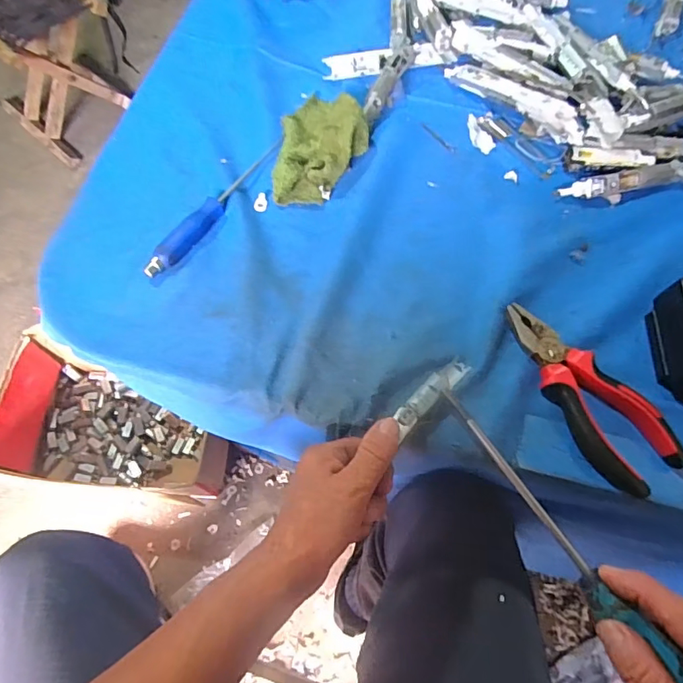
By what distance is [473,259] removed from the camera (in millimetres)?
448

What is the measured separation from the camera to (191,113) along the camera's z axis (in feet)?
1.686

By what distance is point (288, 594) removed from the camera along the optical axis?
0.300 metres

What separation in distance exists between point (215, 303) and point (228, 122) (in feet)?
0.676

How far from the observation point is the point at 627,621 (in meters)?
0.308

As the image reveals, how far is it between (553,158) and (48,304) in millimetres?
471

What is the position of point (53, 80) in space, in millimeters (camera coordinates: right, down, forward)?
(-735, -665, 1262)

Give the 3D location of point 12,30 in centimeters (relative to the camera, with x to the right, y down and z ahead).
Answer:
(-75.2, -71.2, 113.0)

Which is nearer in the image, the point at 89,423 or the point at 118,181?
the point at 118,181

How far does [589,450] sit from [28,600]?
19.29 inches

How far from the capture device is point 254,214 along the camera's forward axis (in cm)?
46.1

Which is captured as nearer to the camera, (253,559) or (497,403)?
(253,559)

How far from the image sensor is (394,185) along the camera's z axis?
473 mm

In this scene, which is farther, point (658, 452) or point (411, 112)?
point (411, 112)

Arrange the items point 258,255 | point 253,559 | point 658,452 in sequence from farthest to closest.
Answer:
point 258,255 > point 658,452 > point 253,559

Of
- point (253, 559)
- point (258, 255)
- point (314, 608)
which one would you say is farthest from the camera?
point (314, 608)

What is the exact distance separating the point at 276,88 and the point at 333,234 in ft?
0.632

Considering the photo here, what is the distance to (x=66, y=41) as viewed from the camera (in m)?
1.190

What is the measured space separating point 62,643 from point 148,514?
537mm

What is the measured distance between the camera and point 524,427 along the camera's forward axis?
15.13 inches

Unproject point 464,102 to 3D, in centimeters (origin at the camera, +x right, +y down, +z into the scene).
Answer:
(12.4, -24.4, 53.3)

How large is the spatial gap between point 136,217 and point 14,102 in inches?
51.05

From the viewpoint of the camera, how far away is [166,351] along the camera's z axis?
40.2 cm
